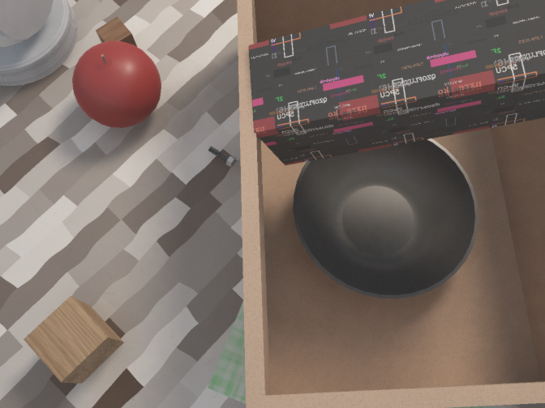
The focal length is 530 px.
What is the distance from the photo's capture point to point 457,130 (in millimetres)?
381

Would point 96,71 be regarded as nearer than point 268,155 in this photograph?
Yes

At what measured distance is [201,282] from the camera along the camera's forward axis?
50.1cm

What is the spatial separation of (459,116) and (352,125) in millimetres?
72

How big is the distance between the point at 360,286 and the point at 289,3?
280 mm

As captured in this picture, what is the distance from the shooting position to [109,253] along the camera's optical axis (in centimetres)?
51.1

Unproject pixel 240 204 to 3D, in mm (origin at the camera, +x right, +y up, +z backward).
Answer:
(-32, 0, -526)

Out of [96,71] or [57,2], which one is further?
[57,2]

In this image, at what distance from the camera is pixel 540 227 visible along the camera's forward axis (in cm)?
45.2

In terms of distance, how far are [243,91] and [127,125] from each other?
0.647ft

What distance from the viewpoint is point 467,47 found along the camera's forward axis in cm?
32.8

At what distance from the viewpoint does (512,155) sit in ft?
1.641

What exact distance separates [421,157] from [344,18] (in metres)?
0.163

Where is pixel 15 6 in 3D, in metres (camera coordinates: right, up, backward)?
(-0.238, 0.183, -0.494)

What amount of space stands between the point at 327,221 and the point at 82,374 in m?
0.255

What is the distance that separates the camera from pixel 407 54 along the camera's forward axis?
34.0 centimetres

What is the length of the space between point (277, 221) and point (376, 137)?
0.165m

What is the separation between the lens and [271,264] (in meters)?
0.502

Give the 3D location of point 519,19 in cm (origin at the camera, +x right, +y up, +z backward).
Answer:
(15.1, 11.3, -32.2)

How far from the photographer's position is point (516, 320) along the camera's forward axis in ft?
1.580
